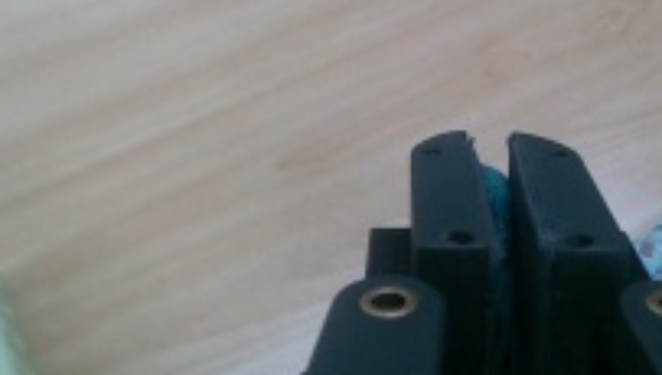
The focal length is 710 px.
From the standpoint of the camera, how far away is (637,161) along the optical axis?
1.117 ft

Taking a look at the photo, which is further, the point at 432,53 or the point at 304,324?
the point at 432,53

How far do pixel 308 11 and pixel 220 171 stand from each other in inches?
4.73

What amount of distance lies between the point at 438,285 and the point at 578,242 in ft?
0.056

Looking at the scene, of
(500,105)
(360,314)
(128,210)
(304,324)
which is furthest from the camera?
(500,105)

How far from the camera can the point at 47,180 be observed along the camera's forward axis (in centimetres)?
34.4

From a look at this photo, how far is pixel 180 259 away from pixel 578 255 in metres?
0.260

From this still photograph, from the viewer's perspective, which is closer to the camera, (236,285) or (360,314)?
(360,314)

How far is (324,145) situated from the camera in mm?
353

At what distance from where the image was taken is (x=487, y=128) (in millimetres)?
356

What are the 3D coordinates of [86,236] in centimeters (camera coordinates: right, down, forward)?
(-10.6, 2.1, 32.7)

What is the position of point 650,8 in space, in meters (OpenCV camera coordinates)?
(0.195, -0.109, 0.406)

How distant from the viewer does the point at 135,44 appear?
0.396 metres

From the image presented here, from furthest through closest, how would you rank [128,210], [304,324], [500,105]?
[500,105]
[128,210]
[304,324]

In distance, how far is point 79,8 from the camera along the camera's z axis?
0.413m

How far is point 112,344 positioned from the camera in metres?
0.297

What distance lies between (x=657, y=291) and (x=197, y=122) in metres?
0.311

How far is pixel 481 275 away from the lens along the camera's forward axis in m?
0.080

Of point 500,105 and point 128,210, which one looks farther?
point 500,105

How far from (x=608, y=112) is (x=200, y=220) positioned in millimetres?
214

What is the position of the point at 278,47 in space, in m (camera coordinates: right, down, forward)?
(-0.027, -0.077, 0.392)

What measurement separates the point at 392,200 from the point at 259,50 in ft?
0.397

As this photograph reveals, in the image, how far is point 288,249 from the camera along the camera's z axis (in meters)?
0.319
